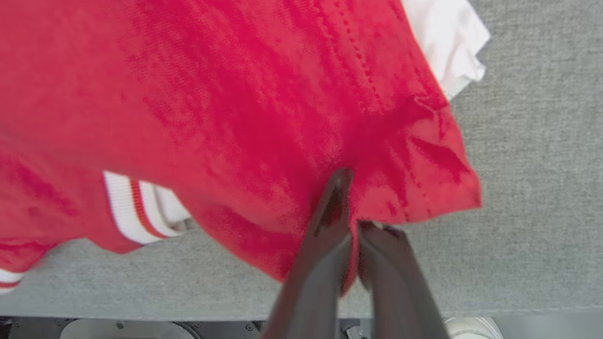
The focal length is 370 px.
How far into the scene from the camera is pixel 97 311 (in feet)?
0.56

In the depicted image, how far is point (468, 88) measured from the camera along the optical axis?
11.3 centimetres

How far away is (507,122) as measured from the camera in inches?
4.51

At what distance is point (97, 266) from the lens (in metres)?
0.16

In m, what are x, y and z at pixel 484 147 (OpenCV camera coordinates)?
(0.062, -0.007, 0.119)

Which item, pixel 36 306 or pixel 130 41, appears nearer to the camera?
pixel 130 41

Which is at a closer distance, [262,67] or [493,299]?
[262,67]

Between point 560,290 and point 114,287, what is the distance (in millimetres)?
178

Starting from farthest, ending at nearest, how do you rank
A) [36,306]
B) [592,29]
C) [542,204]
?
[36,306]
[542,204]
[592,29]

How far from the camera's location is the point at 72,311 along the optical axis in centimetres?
17.3

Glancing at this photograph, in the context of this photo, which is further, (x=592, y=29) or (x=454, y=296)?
(x=454, y=296)

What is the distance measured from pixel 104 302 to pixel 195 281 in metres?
0.04

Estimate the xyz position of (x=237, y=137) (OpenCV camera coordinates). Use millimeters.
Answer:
(-18, -10, 112)

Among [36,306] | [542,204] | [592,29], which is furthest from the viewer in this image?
[36,306]

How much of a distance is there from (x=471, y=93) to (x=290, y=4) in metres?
0.06

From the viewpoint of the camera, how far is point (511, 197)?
12.3 centimetres

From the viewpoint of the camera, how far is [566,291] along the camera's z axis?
5.22 inches

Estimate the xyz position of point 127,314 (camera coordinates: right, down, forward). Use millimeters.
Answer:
(-73, 61, 168)

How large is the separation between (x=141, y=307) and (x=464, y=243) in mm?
134

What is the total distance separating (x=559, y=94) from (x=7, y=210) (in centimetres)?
19.3

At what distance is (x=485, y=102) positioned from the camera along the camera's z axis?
0.11 meters

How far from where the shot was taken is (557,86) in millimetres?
108

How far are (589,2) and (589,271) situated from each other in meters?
0.10
